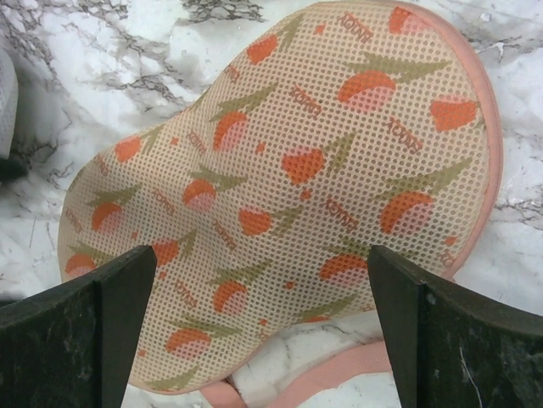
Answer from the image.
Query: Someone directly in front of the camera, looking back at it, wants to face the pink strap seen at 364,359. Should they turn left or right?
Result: left
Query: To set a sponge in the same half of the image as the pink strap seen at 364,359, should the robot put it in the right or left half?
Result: right
